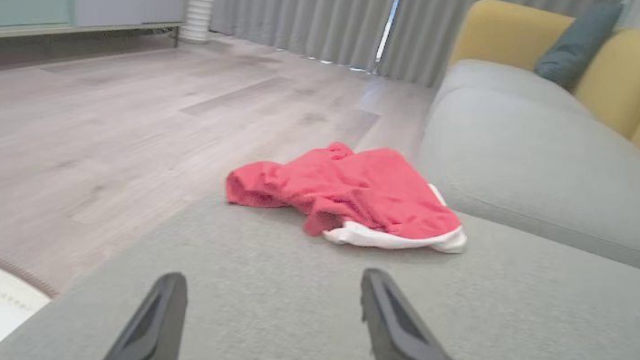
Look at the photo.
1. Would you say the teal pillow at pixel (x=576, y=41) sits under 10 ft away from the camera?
yep
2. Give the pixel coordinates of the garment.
(x=358, y=189)
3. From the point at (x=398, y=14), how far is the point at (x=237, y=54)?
4.3 ft
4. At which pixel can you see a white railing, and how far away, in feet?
I can't answer that: there isn't a white railing in the photo.
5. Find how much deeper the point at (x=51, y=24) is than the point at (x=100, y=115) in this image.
1.4 ft
